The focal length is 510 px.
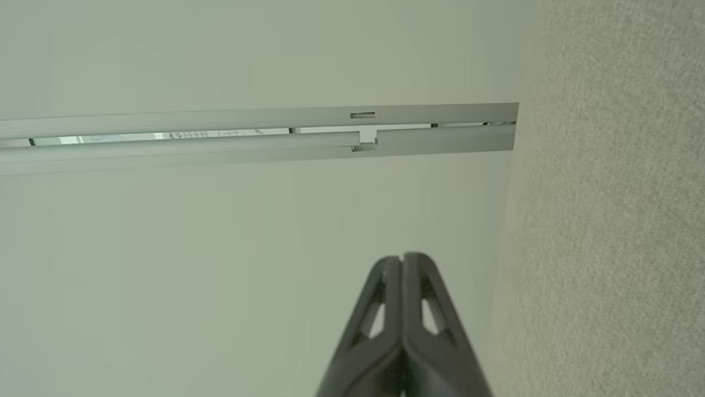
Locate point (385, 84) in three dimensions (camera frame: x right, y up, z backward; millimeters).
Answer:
(48, 158, -731)

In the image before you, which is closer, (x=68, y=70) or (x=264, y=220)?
(x=68, y=70)

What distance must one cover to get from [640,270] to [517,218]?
18.6 centimetres

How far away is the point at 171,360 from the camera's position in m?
0.94

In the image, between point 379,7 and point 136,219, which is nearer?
point 379,7

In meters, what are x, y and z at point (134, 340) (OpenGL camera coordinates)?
(-0.381, -0.251, -0.915)

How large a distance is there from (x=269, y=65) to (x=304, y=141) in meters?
0.11

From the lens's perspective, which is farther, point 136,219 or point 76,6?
point 136,219

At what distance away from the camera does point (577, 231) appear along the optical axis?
0.891 feet

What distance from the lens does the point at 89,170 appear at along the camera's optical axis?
77.0cm

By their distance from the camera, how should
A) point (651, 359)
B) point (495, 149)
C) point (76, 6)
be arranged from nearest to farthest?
point (651, 359) < point (76, 6) < point (495, 149)

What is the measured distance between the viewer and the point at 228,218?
32.05 inches

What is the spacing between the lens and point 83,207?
79.4 centimetres

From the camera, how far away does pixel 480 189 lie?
80.3cm

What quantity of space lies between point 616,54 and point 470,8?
0.49 metres

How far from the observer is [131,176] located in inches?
30.56

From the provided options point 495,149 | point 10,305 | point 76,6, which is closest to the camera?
point 76,6

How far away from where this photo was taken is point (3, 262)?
2.723 feet

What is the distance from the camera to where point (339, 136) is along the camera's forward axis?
0.76 meters

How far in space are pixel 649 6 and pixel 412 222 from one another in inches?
25.07

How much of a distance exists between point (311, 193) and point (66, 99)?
357mm

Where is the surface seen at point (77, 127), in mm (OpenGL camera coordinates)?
(-380, 97, -743)

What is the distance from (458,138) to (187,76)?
38.8 centimetres
